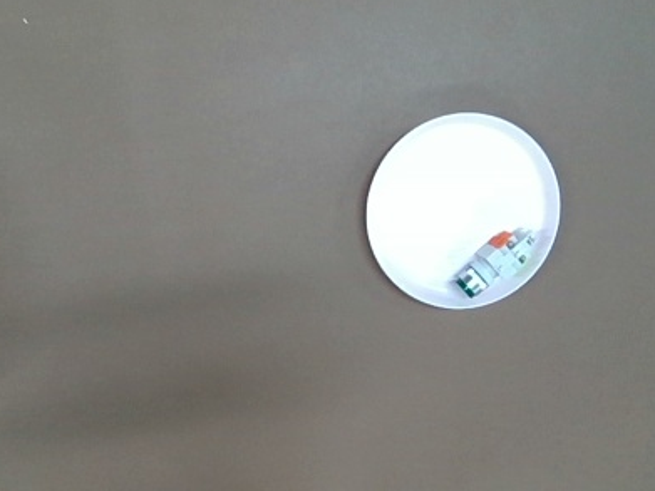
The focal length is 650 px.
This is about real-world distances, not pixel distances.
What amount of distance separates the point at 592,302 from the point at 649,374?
0.334 ft

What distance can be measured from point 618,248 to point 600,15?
8.63 inches

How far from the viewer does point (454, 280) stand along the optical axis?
0.643m

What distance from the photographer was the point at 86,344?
632 mm

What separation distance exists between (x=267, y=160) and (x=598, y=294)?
0.356 m

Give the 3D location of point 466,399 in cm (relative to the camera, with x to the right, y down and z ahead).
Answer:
(14.3, 16.0, 66.6)

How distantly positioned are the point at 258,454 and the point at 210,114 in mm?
345

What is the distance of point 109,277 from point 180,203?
0.333ft

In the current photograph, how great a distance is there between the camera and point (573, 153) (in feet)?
2.113

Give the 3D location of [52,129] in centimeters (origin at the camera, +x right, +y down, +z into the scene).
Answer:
(-25.9, -10.9, 60.7)

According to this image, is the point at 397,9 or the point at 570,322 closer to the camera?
the point at 397,9

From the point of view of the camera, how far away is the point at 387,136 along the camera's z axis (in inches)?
24.79

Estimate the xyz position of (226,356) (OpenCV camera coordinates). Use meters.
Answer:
(-0.102, 0.112, 0.643)

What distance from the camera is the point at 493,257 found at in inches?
24.51

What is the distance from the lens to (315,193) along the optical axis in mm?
631

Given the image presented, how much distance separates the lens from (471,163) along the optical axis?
0.633 metres

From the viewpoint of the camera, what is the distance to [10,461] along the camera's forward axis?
0.641 metres

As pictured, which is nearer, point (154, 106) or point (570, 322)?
point (154, 106)

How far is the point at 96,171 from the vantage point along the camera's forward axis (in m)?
0.614

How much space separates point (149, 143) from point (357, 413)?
1.108 ft
